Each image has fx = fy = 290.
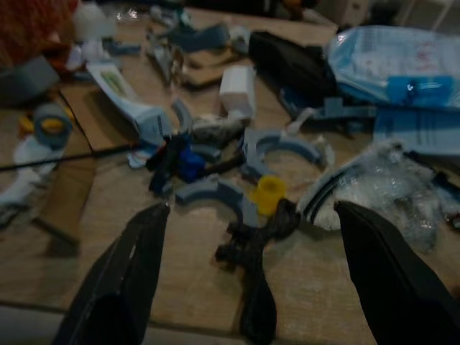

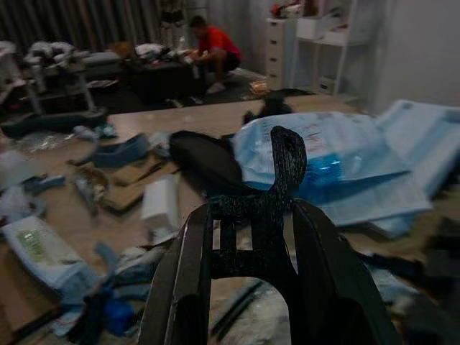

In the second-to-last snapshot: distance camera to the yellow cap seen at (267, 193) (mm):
218
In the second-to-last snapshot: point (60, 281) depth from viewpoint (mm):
165
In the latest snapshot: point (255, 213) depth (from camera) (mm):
107
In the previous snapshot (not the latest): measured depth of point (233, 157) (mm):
247
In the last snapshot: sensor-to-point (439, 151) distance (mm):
320
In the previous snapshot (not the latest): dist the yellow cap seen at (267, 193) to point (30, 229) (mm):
159
